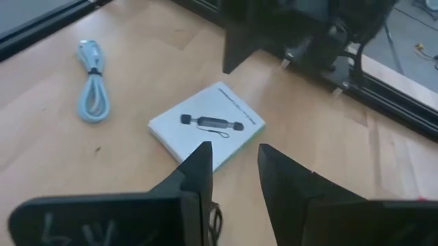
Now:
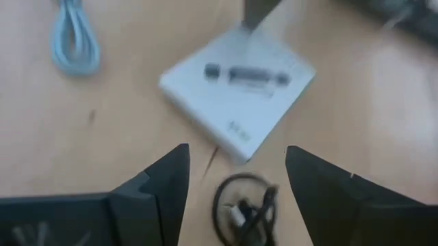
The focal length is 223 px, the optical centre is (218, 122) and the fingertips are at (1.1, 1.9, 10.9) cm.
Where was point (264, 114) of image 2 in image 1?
[220, 150]
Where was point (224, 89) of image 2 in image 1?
[193, 131]
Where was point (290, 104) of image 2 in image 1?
[243, 143]
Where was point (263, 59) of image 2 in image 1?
[224, 112]
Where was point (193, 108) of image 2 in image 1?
[170, 143]
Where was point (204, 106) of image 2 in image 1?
[177, 143]
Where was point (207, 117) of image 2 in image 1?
[179, 150]
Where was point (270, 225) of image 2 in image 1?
[216, 237]
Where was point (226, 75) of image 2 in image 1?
[196, 122]
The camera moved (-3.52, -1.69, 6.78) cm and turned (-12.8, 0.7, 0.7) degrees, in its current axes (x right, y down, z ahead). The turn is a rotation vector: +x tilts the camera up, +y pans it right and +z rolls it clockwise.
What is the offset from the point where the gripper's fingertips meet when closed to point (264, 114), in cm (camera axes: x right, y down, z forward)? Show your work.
Same point in image 1: (220, 150)
Lens distortion: small
Without the rotation = (220, 150) rotated by (12.8, -0.7, -0.7) degrees = (217, 100)
Disparity in x = 217 - 264 = -47 px
Pixels from centre = 217 - 218 = -1 px
Depth = (focal length * move right - pixels from centre * move ahead) / disparity = (223 * (-3.52) - (-1) * 6.78) / (-47) = (-784.96 - (-6.78)) / (-47) = -778.18 / (-47) = 16.6 cm
Right of the camera = (x - centre x) * depth / focal length = (264 - 218) * 16.6 / 223 = 3.4 cm
Down from the camera = (y - centre y) * depth / focal length = (114 - 122) * 16.6 / 223 = -0.6 cm
From the fingertips = (right, down, depth) - fingertips = (3.4, -0.6, 16.6) - (1.1, 1.9, 10.9) = (2.3, -2.5, 5.7) cm
Is that point where the fingertips would close? no
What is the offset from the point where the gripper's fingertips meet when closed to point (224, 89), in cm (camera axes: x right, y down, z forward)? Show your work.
Same point in image 1: (193, 131)
Lens distortion: small
Without the rotation = (193, 131) rotated by (12.8, -0.7, -0.7) degrees = (190, 81)
Disparity in x = 190 - 224 = -34 px
Pixels from centre = 190 - 218 = -28 px
Depth = (focal length * move right - pixels from centre * move ahead) / disparity = (223 * (-3.52) - (-28) * 6.78) / (-34) = (-784.96 - (-189.84)) / (-34) = -595.12 / (-34) = 17.5 cm
Right of the camera = (x - centre x) * depth / focal length = (224 - 218) * 17.5 / 223 = 0.5 cm
Down from the camera = (y - centre y) * depth / focal length = (89 - 122) * 17.5 / 223 = -2.6 cm
From the fingertips = (right, down, depth) - fingertips = (0.5, -2.6, 17.5) - (1.1, 1.9, 10.9) = (-0.6, -4.5, 6.6) cm
Is that point where the fingertips would close? no
